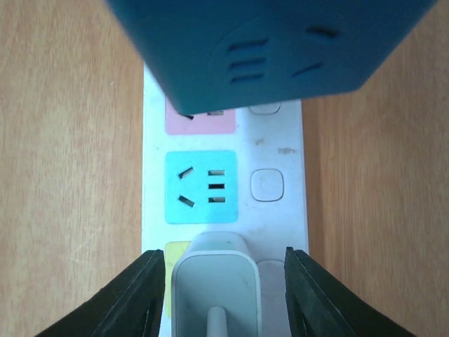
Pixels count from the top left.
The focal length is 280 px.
If the camera may only move in a straight line, which of the white plug seen at column 214, row 288 or the socket seen at column 276, row 210 is the shorter trip to bump?
The white plug

Ranking the objects by how close they appear to the image's bottom edge, closest first, does the white plug seen at column 214, row 288 rank above the socket seen at column 276, row 210?
Yes

